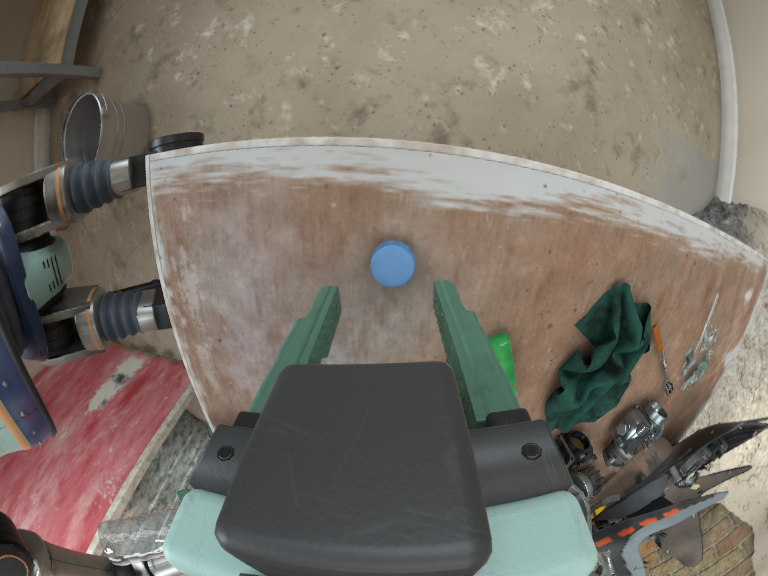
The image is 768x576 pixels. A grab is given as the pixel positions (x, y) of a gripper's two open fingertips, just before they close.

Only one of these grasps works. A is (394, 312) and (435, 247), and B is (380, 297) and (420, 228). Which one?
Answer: B

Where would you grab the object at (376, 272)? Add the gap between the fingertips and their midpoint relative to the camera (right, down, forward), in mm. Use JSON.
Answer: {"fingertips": [[359, 261], [428, 260]], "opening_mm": 53, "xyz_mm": [7, -21, 225]}

